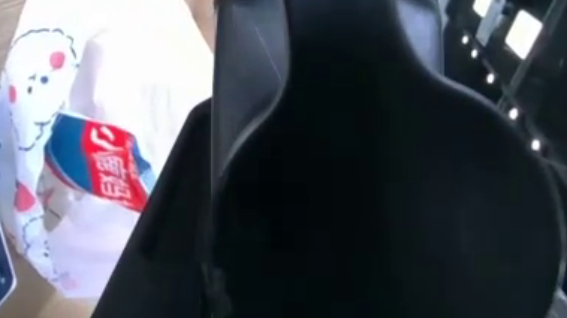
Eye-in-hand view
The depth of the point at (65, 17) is 14.2 inches.
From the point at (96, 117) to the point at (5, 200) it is 4.0 inches.
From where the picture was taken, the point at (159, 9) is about 16.0 inches away.
